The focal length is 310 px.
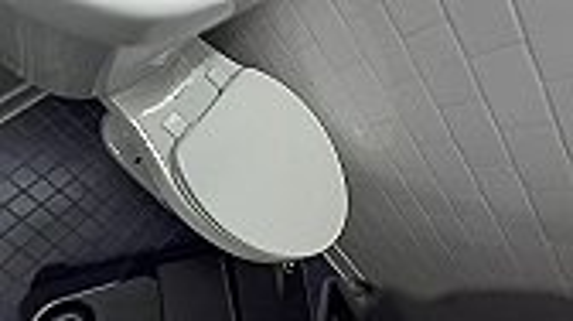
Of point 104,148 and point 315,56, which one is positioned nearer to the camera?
point 315,56

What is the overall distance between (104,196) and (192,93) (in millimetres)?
502

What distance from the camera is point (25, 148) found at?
78.6 centimetres

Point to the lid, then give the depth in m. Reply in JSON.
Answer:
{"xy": [264, 172], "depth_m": 0.632}

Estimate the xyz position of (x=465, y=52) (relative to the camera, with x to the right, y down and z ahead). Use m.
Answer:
(0.287, -0.182, 0.476)

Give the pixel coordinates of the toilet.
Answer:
(127,138)

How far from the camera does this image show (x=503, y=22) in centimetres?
42.1

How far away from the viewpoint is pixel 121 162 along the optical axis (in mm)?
891

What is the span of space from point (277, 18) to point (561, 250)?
77.1cm

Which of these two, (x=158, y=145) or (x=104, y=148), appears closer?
(x=158, y=145)

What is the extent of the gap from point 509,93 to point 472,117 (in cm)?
7.2

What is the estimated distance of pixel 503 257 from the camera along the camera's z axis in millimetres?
759

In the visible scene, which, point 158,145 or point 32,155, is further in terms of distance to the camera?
point 32,155

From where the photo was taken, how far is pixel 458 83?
515 mm

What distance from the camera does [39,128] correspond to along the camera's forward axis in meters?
0.808

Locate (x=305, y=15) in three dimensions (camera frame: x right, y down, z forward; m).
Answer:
(0.044, -0.295, 0.585)

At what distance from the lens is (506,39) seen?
43.3cm

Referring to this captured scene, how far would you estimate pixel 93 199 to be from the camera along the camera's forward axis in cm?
86.4

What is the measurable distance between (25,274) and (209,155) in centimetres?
61.4
